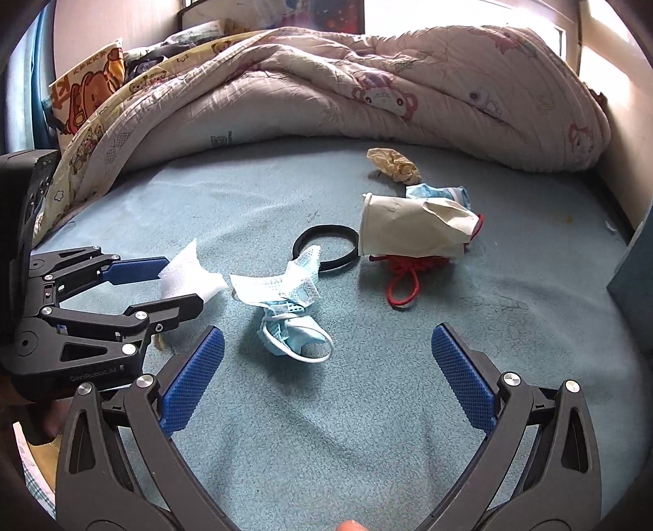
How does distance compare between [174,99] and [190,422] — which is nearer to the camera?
[190,422]

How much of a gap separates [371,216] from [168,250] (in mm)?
199

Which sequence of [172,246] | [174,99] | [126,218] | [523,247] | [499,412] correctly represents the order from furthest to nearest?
[174,99], [126,218], [172,246], [523,247], [499,412]

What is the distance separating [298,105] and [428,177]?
22.7 centimetres

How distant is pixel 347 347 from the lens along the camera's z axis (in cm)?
14.5

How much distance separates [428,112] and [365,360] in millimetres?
346

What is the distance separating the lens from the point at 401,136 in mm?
365

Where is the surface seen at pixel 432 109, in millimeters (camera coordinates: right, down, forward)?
(153, -218, 300)

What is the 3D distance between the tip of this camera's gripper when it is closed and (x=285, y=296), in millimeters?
30

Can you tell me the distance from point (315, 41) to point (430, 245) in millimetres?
500

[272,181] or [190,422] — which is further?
[272,181]

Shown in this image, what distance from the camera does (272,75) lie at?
0.343 m

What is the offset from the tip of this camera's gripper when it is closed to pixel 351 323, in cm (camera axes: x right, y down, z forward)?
(1.4, 0.5, 2.7)

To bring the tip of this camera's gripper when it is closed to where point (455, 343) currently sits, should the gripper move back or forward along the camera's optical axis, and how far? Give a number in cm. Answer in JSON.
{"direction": "back", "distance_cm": 3.8}

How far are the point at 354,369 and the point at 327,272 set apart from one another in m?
0.078

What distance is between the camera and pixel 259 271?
195 mm

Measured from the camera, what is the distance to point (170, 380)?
0.224 feet

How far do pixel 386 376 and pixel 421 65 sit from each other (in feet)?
1.349

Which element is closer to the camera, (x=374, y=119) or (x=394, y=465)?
(x=394, y=465)

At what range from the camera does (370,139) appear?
1.275ft

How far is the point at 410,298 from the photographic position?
161mm

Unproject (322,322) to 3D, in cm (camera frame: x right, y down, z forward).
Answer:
(-0.3, 4.1, 15.9)

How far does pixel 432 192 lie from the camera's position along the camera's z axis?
0.633 feet

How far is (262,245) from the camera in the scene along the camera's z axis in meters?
0.216

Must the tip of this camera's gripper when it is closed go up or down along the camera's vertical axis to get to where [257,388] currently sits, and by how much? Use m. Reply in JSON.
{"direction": "down", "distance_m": 0.038}

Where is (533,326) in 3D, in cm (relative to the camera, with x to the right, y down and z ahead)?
(15.3, 5.0, 13.6)

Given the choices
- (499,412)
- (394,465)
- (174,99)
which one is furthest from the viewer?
(174,99)
